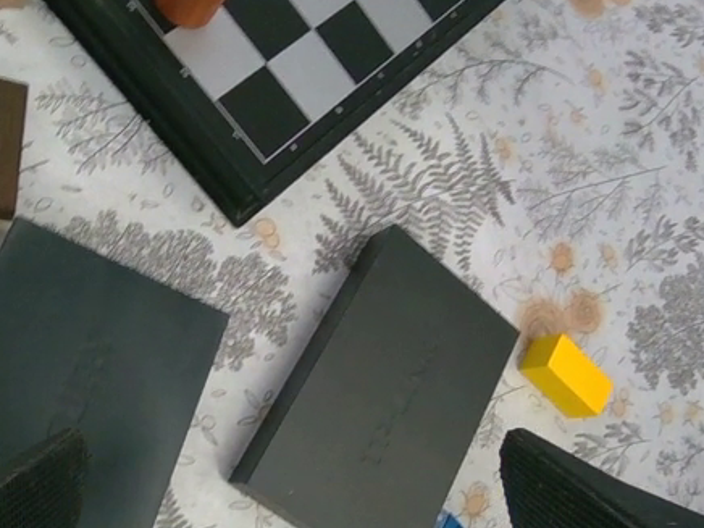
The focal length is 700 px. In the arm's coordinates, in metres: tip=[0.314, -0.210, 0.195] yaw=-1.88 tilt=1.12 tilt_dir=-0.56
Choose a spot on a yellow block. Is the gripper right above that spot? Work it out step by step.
Yellow block: at (557, 365)
Where the gripper would land: (127, 455)
Offset right in the image ~ 0.247 m
Offset up in the image ~ 0.056 m
Image right, in the arm's axes = (cos(yaw), sin(yaw)) = (cos(-1.88), sin(-1.88)) = (-0.304, -0.953)
Image up, in the arm's axes = (-sin(yaw), cos(yaw)) = (0.953, -0.304)
Move = offset right * image right + offset up * image up = 0.247 * (-0.304, -0.953) + 0.056 * (0.953, -0.304) = (-0.022, -0.252) m
Target = tip + move = (0.314, -0.210) + (-0.022, -0.252) = (0.292, -0.462) m
Length of the move = sqrt((-0.022)**2 + (-0.252)**2) = 0.253 m
Lined up (within 0.02 m)? 0.253 >= 0.02, so no
